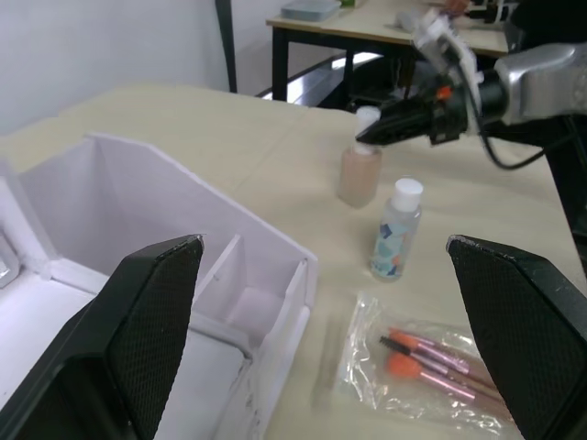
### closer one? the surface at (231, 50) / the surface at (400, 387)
The surface at (400, 387)

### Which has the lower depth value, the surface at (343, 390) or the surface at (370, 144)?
The surface at (343, 390)

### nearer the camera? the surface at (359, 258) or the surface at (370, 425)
The surface at (370, 425)

